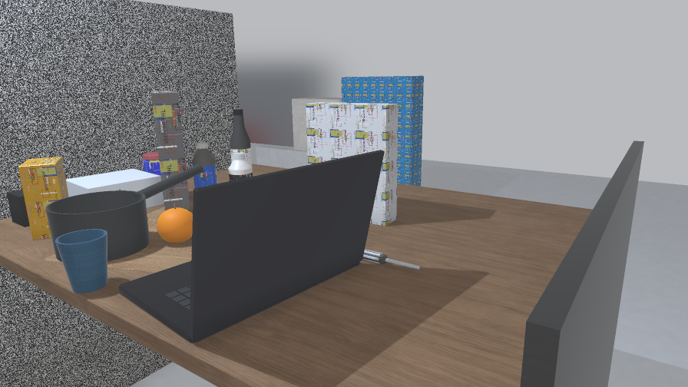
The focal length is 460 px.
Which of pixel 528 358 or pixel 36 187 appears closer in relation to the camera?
pixel 528 358

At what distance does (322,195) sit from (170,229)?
393mm

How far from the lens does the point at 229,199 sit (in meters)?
0.521

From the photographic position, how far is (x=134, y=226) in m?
0.861

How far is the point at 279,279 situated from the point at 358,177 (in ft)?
0.629

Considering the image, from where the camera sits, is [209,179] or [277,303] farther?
[209,179]

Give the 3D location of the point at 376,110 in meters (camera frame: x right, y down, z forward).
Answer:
(0.068, -0.173, 0.949)

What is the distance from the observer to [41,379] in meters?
1.285

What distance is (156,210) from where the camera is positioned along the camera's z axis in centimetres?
115.5

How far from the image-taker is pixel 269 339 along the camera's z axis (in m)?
0.576

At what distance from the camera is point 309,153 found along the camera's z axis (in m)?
1.065

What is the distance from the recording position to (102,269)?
2.363ft

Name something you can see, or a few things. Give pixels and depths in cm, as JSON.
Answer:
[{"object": "cup", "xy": [84, 259], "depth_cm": 69.3}, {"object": "laptop", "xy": [263, 244], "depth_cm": 59.3}, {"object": "box", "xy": [42, 191], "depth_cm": 93.6}]

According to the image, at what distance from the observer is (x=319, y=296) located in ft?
2.251

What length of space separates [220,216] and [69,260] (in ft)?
1.084

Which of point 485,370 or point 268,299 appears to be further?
point 268,299

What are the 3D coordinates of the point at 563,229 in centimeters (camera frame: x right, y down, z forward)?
(46.5, 7.6, 96.5)

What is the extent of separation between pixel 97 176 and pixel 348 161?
0.833 m
